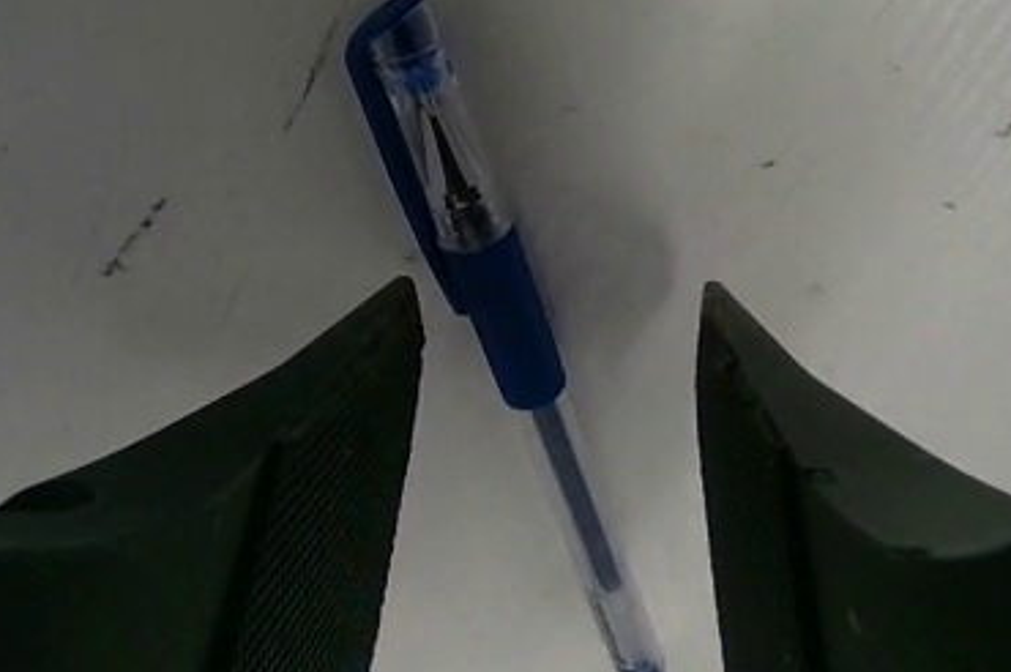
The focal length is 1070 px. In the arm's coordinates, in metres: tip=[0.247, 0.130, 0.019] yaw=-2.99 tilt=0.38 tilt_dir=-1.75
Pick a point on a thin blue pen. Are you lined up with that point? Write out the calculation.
Thin blue pen: pixel (454, 178)
Where the gripper would land: (549, 275)
Gap right in the picture ≈ -0.012 m
Gap up in the picture ≈ 0.019 m
Picture right, in the arm's axes = (cos(yaw), sin(yaw)) = (cos(-2.99), sin(-2.99)) = (-0.989, -0.151)
Picture up, in the arm's axes = (-sin(yaw), cos(yaw)) = (0.151, -0.989)
Move = gap right × picture right + gap up × picture up = -0.012 × (-0.989, -0.151) + 0.019 × (0.151, -0.989) = (0.015, -0.017) m
New position = tip + move = (0.247, 0.130) + (0.015, -0.017) = (0.262, 0.113) m
Length of the move = √(0.015² + (-0.017)²) = 0.023 m
Lined up (within 0.02 m)? 0.023 ≥ 0.02, so no
